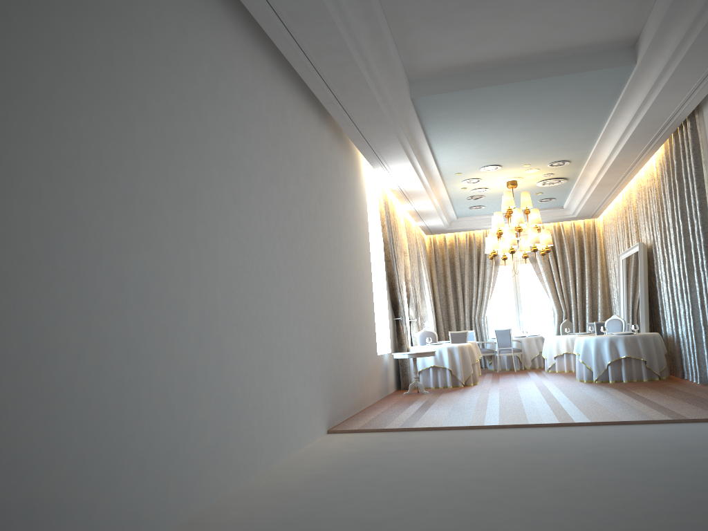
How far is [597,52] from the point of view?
7.94 meters

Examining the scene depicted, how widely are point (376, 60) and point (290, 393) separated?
12.7ft

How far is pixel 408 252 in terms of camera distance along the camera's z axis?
15.0 meters

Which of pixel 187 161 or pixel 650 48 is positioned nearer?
pixel 187 161

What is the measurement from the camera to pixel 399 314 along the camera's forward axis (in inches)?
502

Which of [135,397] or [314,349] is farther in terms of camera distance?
[314,349]

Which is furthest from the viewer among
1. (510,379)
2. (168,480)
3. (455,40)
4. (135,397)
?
(510,379)

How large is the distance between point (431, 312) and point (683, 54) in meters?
10.9

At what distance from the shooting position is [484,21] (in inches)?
274

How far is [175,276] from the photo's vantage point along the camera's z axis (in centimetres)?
424

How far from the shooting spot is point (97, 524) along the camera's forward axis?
10.6ft

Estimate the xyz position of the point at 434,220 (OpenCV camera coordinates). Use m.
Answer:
(2.15, -1.19, 16.33)

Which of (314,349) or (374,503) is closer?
(374,503)

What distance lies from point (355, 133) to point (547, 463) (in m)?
5.51

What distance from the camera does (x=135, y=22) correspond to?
404cm

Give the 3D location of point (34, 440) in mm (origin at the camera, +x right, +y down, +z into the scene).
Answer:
(-1485, 813, 2854)

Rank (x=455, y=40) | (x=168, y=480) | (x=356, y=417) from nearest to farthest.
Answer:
(x=168, y=480), (x=455, y=40), (x=356, y=417)

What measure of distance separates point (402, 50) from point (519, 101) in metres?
2.22

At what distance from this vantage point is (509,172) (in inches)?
505

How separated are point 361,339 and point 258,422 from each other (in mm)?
4431

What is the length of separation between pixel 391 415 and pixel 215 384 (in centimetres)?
422

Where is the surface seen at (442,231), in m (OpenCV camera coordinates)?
(2.60, -1.01, 18.07)

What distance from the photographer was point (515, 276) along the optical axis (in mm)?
18401
